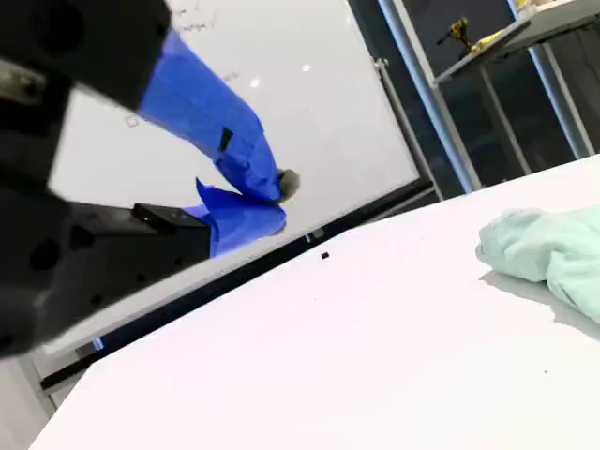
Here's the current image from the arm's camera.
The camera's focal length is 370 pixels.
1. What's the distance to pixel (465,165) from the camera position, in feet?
4.9
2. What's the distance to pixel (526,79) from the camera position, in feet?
5.0
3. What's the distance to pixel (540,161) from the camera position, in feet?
5.1
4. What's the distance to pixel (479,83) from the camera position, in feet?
5.0
